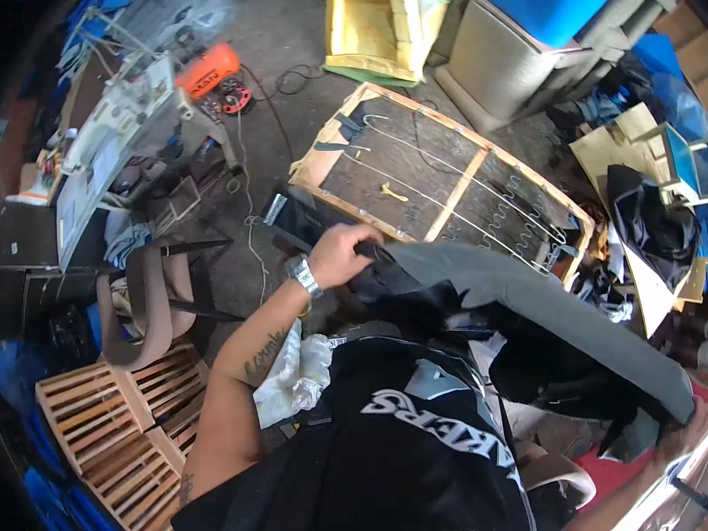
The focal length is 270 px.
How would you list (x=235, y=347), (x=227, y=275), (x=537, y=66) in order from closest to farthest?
1. (x=235, y=347)
2. (x=537, y=66)
3. (x=227, y=275)

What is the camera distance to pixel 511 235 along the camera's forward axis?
1225 millimetres

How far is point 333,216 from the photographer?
3.355 ft

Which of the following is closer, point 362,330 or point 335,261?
point 335,261

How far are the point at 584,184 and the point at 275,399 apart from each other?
74.04 inches

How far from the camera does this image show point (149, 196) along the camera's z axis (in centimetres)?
139.1

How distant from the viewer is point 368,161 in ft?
4.389

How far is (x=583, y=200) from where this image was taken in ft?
3.563

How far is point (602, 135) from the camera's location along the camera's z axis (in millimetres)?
690

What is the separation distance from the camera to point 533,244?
1.218 meters

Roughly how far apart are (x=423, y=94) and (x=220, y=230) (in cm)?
144.3

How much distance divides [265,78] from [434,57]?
43.39 inches

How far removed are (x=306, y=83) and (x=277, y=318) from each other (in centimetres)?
165.8

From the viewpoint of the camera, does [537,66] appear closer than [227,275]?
Yes

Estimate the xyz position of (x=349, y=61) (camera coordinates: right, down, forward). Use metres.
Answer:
(-0.060, -1.204, 1.276)

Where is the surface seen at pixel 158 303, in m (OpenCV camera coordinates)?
(-0.728, 0.128, 0.805)

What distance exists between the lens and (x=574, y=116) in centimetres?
115.2

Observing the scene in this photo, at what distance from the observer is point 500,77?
84.2cm

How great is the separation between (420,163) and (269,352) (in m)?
1.242

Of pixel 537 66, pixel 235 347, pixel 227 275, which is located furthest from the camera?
pixel 227 275

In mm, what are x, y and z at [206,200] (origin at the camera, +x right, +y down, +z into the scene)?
(-921, -407, 1475)

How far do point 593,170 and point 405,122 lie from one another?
3.296ft

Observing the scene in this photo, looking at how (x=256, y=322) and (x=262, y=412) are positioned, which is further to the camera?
(x=262, y=412)
